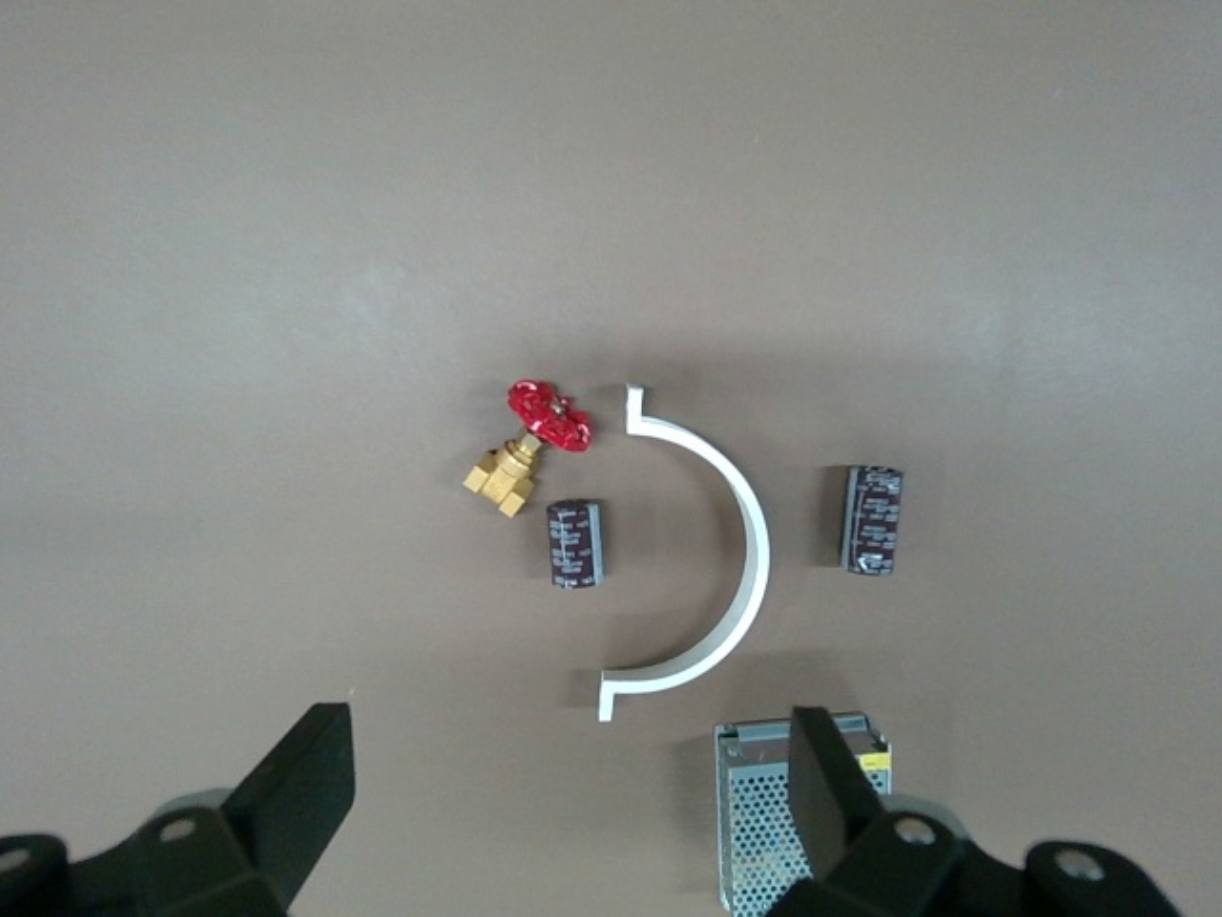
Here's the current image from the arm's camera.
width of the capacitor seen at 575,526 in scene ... 0.028 meters.
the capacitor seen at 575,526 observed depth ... 0.415 meters.
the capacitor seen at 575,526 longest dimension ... 0.050 meters.
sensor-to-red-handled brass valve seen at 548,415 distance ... 0.387 meters.
